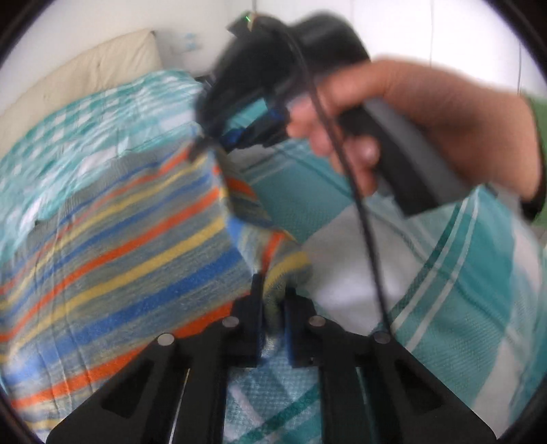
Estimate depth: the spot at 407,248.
0.135 meters, roughly.

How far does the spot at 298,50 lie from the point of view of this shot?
Somewhere near 0.084 meters.

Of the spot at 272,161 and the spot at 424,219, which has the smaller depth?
The spot at 424,219, I think.

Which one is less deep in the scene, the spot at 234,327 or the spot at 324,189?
The spot at 234,327, by the look of it.

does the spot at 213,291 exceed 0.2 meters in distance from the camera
no

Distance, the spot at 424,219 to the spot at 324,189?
Around 0.095 meters.

